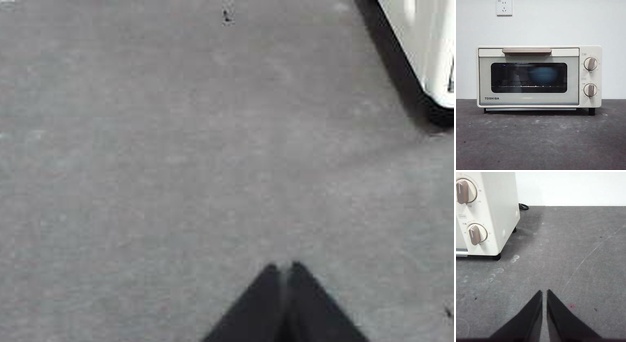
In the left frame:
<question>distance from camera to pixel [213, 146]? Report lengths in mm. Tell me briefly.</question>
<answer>Relative to the camera, pixel [213, 146] sits at a depth of 366 millimeters.</answer>
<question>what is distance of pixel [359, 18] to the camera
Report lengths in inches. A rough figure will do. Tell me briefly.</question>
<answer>In camera coordinates, pixel [359, 18] has a depth of 19 inches.</answer>
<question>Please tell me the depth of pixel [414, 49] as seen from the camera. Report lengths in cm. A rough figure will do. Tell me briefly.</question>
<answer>Looking through the camera, pixel [414, 49] is about 36 centimeters away.</answer>
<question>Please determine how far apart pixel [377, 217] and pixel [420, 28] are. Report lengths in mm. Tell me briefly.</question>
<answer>A straight line from pixel [377, 217] to pixel [420, 28] would be 94 millimeters long.</answer>
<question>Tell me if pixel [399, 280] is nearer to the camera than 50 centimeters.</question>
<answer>yes</answer>
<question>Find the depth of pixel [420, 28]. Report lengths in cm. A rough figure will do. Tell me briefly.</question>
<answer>Looking through the camera, pixel [420, 28] is about 34 centimeters away.</answer>
